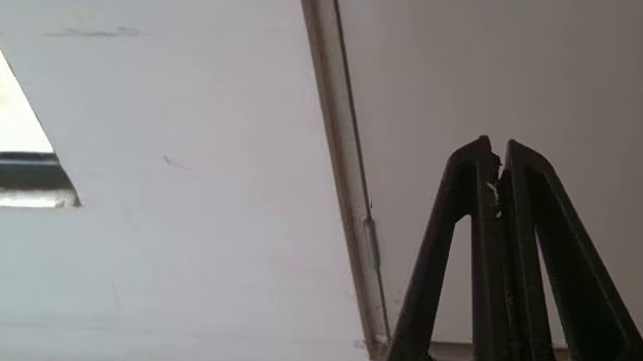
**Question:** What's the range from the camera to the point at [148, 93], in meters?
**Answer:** Approx. 0.914 meters

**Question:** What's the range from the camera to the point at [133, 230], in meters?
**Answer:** Approx. 1.098 meters

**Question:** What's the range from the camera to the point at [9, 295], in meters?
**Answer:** Approx. 1.299 meters

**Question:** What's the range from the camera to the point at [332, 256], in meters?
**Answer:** Approx. 1.039 meters

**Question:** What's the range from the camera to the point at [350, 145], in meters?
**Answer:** Approx. 0.931 meters

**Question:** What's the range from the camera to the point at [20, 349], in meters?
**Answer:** Approx. 1.414 meters

